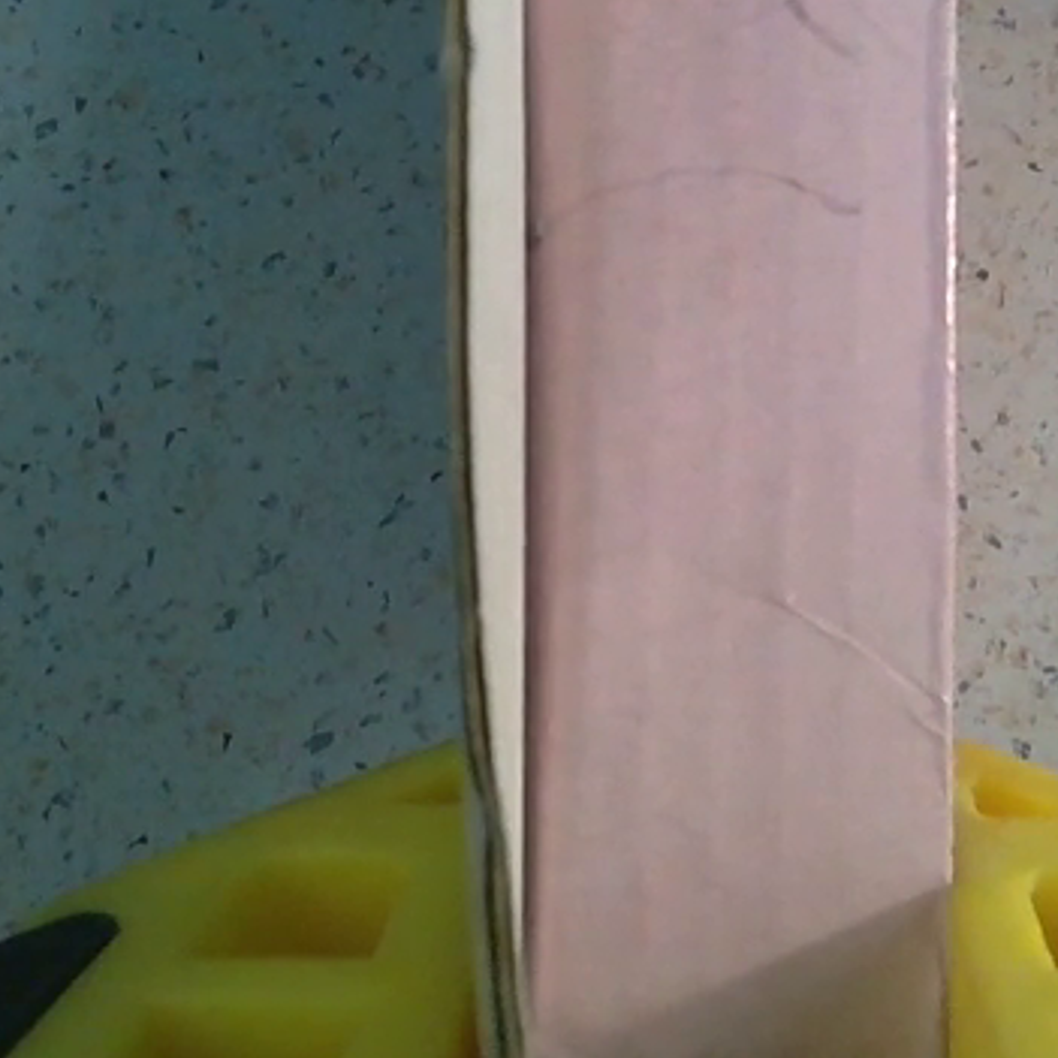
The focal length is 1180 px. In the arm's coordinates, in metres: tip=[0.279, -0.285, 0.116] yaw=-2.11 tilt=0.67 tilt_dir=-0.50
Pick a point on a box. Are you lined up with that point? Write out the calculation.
Box: pixel (721, 257)
Going straight down, the gripper lands at: (721, 806)
Error right in the image ≈ 0.001 m
Error up in the image ≈ 0.035 m
Image right, in the arm's axes = (cos(yaw), sin(yaw)) = (cos(-2.11), sin(-2.11)) = (-0.513, -0.858)
Image up, in the arm's axes = (-sin(yaw), cos(yaw)) = (0.858, -0.513)
Move = error right * image right + error up * image up = 0.001 * (-0.513, -0.858) + 0.035 * (0.858, -0.513) = (0.030, -0.019) m
Goal = tip + move = (0.279, -0.285) + (0.030, -0.019) = (0.309, -0.304) m
Length of the move = sqrt(0.030^2 + (-0.019)^2) = 0.036 m
Lined up (within 0.02 m)? 0.036 >= 0.02, so no
